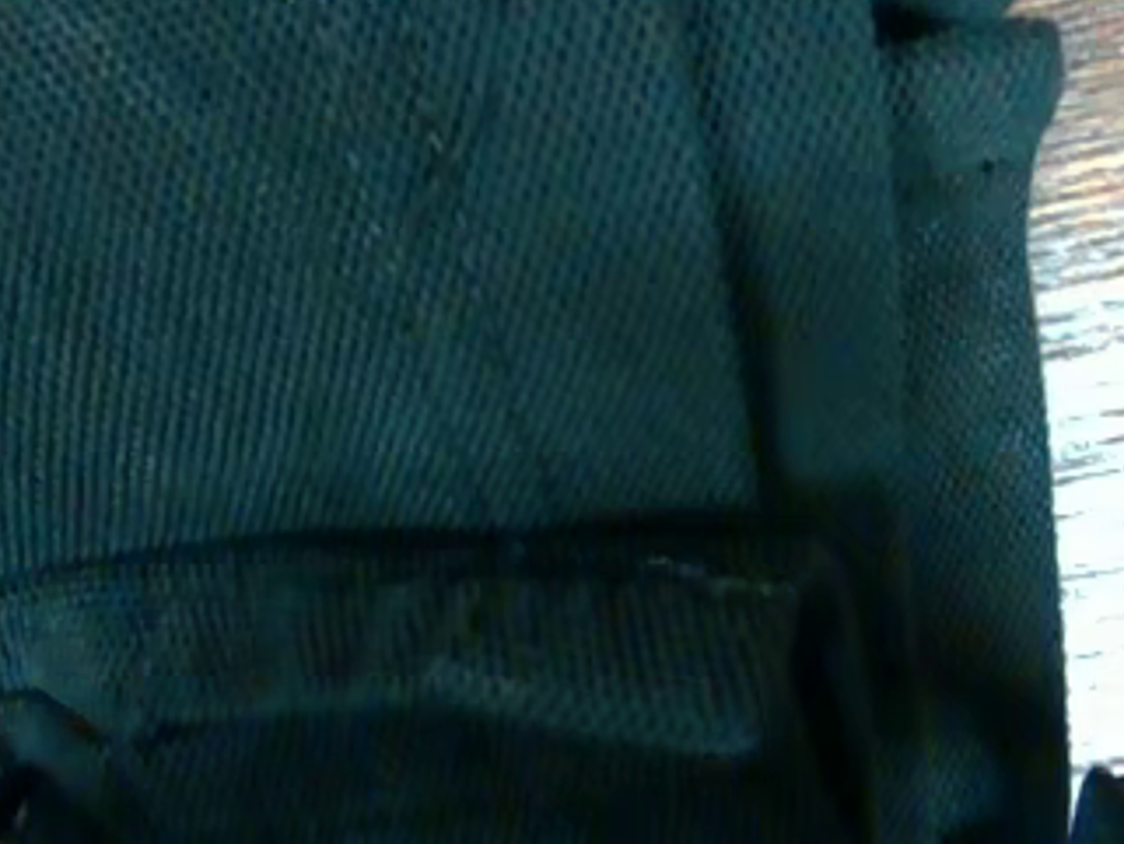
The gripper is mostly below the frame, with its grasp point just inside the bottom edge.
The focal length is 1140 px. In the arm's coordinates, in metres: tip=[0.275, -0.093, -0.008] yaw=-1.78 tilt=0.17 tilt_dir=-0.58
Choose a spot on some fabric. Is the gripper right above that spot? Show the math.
Fabric: pixel (386, 169)
Spot straight below the gripper: (578, 823)
Gap right in the picture ~ -0.013 m
Gap up in the picture ~ 0.053 m
Picture right, in the arm's axes = (cos(yaw), sin(yaw)) = (cos(-1.78), sin(-1.78)) = (-0.208, -0.978)
Picture up, in the arm's axes = (-sin(yaw), cos(yaw)) = (0.978, -0.208)
Move = gap right * picture right + gap up * picture up = -0.013 * (-0.208, -0.978) + 0.053 * (0.978, -0.208) = (0.055, 0.002) m
New position = tip + move = (0.275, -0.093) + (0.055, 0.002) = (0.330, -0.091) m
Length of the move = sqrt(0.055**2 + 0.002**2) = 0.055 m
Lined up (within 0.02 m)? 0.055 >= 0.02, so no
